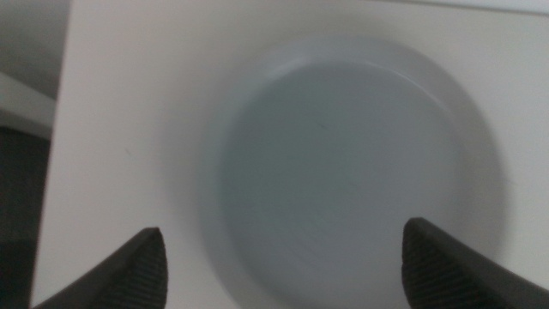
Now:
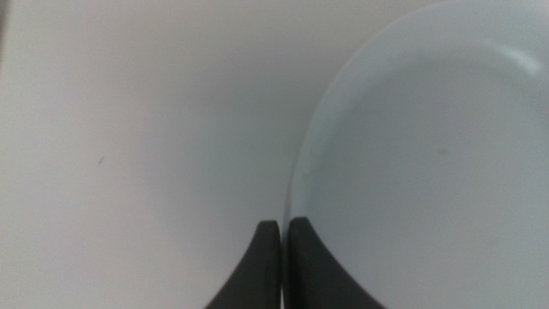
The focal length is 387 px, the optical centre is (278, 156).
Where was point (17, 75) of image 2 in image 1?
[69, 109]
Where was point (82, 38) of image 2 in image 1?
[112, 79]
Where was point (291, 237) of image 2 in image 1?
on the gripper
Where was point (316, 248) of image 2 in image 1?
on the gripper
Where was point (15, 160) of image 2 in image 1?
[71, 169]
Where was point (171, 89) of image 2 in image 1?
[175, 112]
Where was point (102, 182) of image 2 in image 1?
[131, 180]
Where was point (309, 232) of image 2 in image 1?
on the gripper
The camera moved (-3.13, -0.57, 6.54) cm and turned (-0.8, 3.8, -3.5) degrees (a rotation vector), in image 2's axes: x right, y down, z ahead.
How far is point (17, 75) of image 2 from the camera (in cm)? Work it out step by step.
Same point in image 1: (69, 109)
Lens distortion: small
With the camera's turn undone = (69, 109) rotated by (0.8, -3.8, 3.5) degrees = (38, 88)
Parallax in x = 38 - 17 = 21 px
Pixels from centre = 38 - 278 = -240 px
Depth = (focal length * move right - pixels from centre * move ahead) / parallax = (387 * (-3.13) - (-240) * 6.54) / 21 = (-1211.31 - (-1569.6)) / 21 = 358.29 / 21 = 17.1 cm
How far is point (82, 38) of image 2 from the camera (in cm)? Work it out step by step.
Same point in image 1: (112, 79)
Lens distortion: small
With the camera's turn undone = (112, 79) rotated by (0.8, -3.8, 3.5) degrees = (86, 60)
Parallax in y = 60 - 38 = 22 px
Pixels from centre = 60 - 156 = -96 px
Depth = (focal length * move down - pixels from centre * move ahead) / parallax = (387 * (-0.57) - (-96) * 6.54) / 22 = (-220.59 - (-627.84)) / 22 = 407.25 / 22 = 18.5 cm
